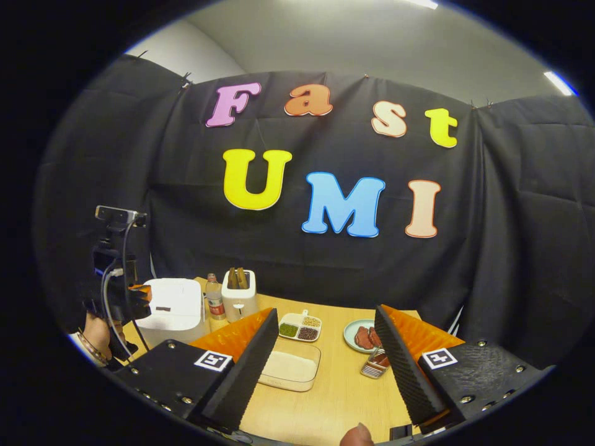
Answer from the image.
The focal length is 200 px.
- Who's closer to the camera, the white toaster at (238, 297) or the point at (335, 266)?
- the white toaster at (238, 297)
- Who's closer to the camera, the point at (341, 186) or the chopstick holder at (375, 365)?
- the chopstick holder at (375, 365)
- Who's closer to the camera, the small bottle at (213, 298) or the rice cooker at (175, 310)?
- the rice cooker
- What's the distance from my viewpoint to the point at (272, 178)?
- 863 millimetres
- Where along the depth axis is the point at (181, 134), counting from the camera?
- 865 millimetres
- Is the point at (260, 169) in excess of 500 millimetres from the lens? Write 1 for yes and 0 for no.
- 1
